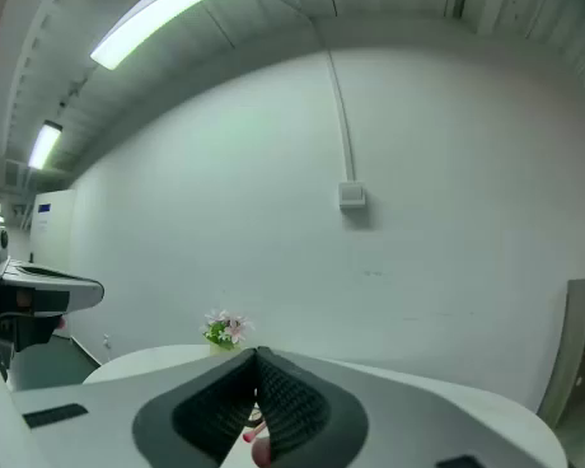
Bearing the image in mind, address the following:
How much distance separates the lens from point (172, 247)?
86.7cm

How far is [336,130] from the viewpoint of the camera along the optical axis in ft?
2.422

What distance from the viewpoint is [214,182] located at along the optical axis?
0.852m

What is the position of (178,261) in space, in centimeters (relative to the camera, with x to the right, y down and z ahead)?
(-56.2, 12.9, 84.3)

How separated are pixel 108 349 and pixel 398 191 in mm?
2103

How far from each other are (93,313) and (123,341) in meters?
0.588

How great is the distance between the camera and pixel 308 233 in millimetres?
706

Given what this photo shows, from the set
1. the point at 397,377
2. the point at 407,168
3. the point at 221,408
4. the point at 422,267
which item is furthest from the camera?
the point at 407,168

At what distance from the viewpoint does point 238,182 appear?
0.817 m

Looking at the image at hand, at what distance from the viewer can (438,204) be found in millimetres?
608

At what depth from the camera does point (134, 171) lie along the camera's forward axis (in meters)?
1.082

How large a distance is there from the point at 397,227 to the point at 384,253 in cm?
10.1

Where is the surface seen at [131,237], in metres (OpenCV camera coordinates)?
(-1.027, -0.002, 0.984)

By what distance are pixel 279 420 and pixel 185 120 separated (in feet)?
4.537

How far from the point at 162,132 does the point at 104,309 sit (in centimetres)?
140.4

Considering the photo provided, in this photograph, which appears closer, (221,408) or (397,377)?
(221,408)

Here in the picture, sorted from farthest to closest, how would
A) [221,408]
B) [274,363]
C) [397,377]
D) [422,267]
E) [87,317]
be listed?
[87,317], [422,267], [397,377], [274,363], [221,408]

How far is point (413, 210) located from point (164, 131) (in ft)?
4.717

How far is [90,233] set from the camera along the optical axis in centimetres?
119.6

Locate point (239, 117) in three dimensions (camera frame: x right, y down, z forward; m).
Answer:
(-0.246, -0.590, 0.876)

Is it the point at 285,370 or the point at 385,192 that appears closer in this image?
the point at 285,370

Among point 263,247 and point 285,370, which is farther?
point 263,247

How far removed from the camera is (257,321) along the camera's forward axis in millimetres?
697
